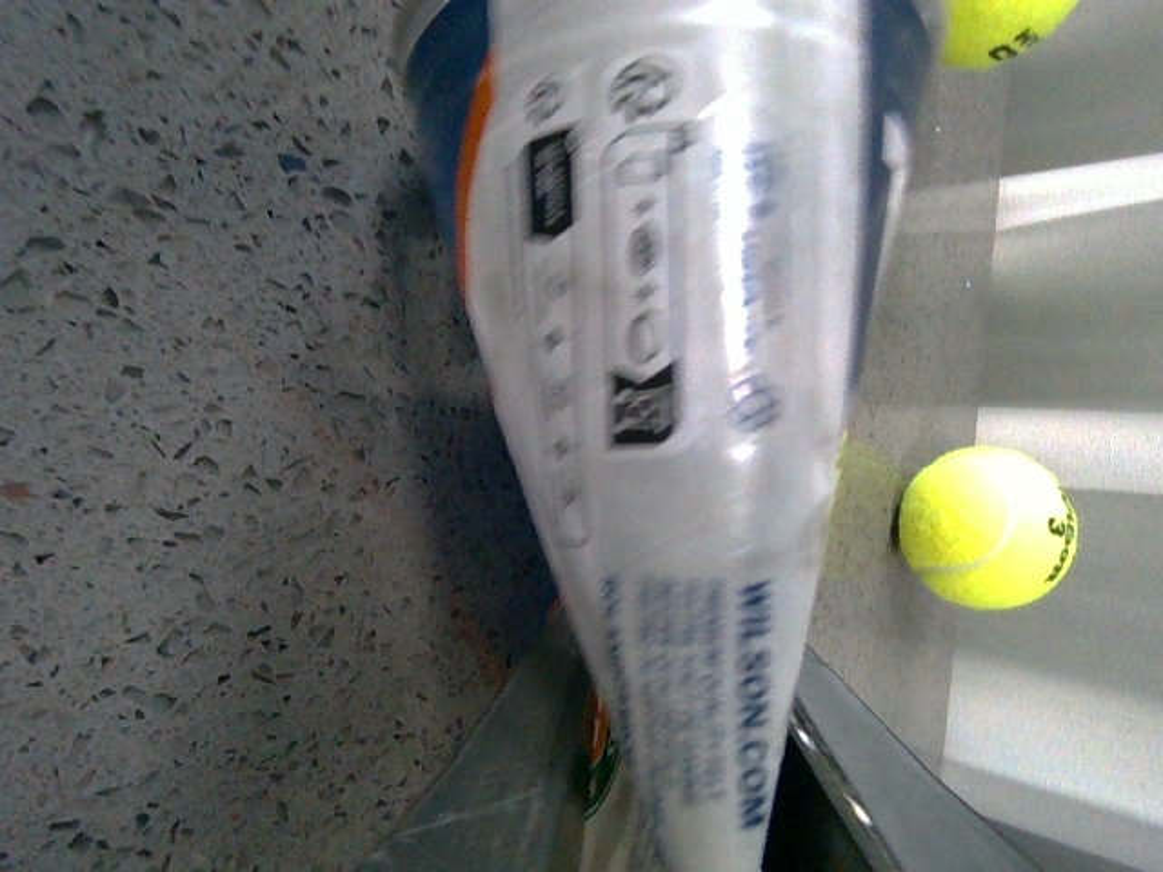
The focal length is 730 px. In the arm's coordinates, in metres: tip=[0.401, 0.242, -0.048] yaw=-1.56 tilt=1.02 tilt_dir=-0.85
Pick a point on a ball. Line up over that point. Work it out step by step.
Ball: pixel (987, 518)
Where the gripper would land: (434, 579)
Gap right in the picture ≈ 0.231 m
Gap up in the picture ≈ 0.008 m
Picture right, in the arm's axes = (cos(yaw), sin(yaw)) = (cos(-1.56), sin(-1.56)) = (0.011, -1.000)
Picture up, in the arm's axes = (-sin(yaw), cos(yaw)) = (1.000, 0.011)
Move = gap right * picture right + gap up * picture up = 0.231 * (0.011, -1.000) + 0.008 * (1.000, 0.011) = (0.011, -0.231) m
Goal = tip + move = (0.401, 0.242) + (0.011, -0.231) = (0.412, 0.011) m
Length of the move = sqrt(0.011^2 + (-0.231)^2) = 0.231 m
Lined up before the move (within 0.02 m)? 0.231 >= 0.02, so no
